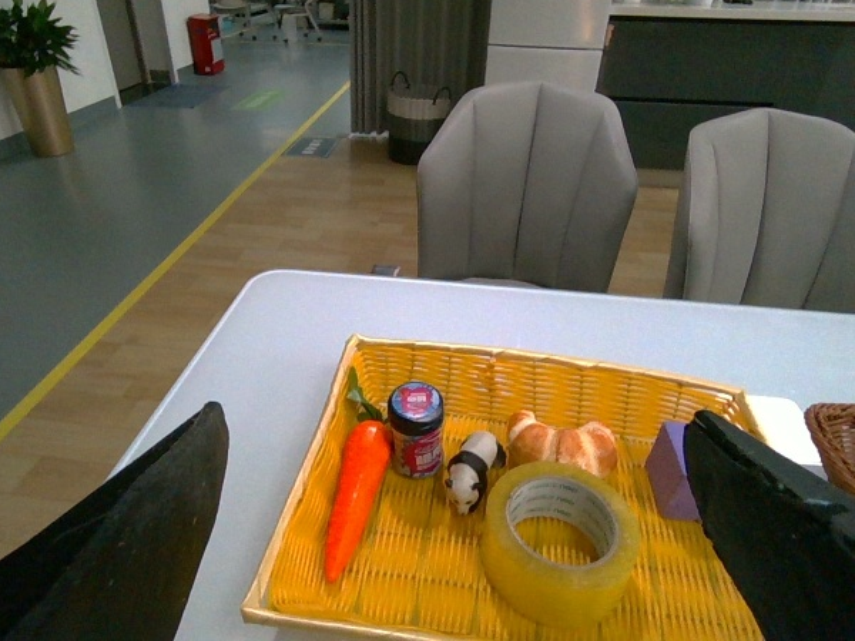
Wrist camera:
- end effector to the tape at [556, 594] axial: 15.4 centimeters.
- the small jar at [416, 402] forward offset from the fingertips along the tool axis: 29.2 centimeters.
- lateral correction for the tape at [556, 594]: Right.
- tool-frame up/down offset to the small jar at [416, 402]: Down by 23.6 centimeters.
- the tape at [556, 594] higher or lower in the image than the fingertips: Lower.
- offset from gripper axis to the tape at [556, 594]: Right by 9.8 centimeters, then down by 28.7 centimeters.
